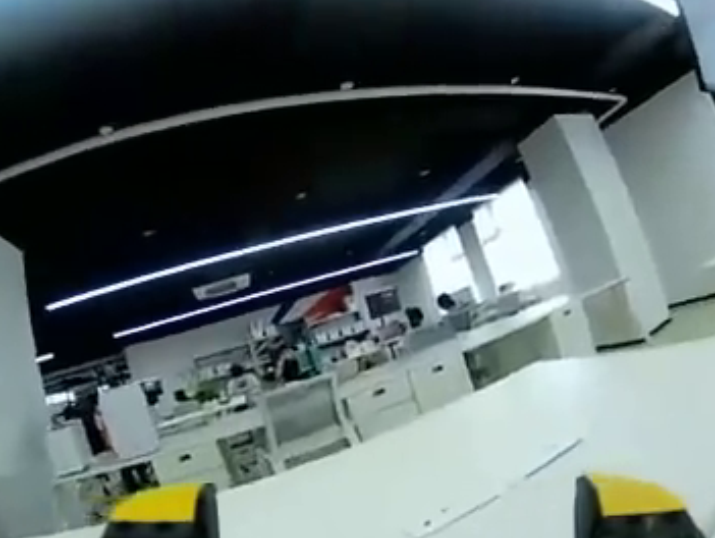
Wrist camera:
1. Give the depth of the surface at column 663, row 182 relative to the camera. In metres, please. Return JSON.
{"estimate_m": 4.14}
2. Judging by depth only, is the surface at column 296, row 259 nearer to the viewer than the surface at column 522, row 516? Return JSON.
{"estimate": false}
3. Is the surface at column 282, row 343 in excess of 2.2 m from the lens? Return JSON.
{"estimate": true}
